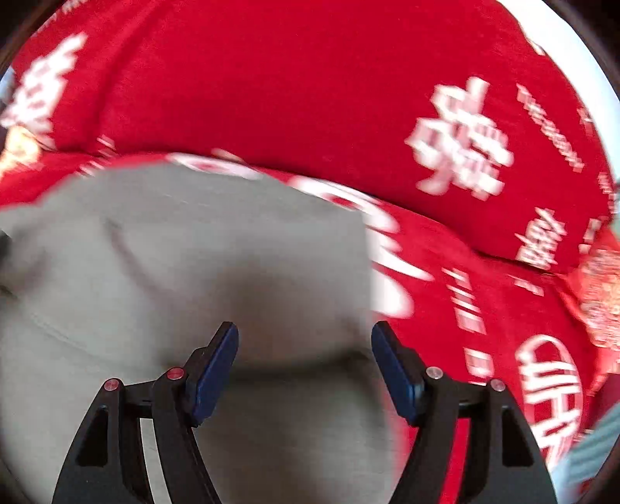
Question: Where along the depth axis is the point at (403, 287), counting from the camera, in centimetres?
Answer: 19.6 cm

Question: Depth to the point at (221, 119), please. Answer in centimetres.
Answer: 29.1 cm

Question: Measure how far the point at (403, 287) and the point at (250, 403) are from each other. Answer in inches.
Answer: 6.1 in

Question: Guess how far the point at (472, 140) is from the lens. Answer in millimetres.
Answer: 268 mm

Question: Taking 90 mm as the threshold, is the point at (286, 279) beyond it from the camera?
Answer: yes

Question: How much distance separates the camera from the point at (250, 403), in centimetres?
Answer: 11.1 cm

